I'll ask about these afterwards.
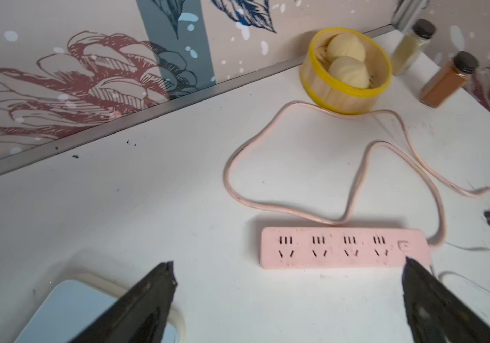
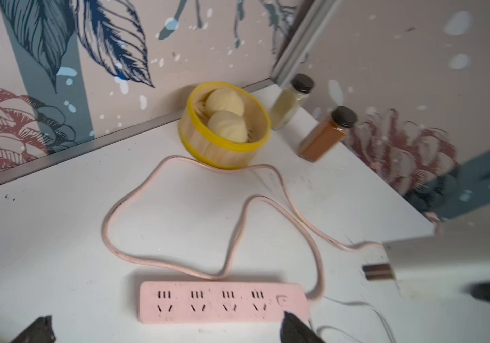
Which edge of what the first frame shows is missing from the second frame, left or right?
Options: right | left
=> left
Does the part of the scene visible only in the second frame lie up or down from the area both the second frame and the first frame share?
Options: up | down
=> up
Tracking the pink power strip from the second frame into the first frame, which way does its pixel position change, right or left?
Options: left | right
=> right
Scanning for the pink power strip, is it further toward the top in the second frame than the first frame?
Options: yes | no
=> no
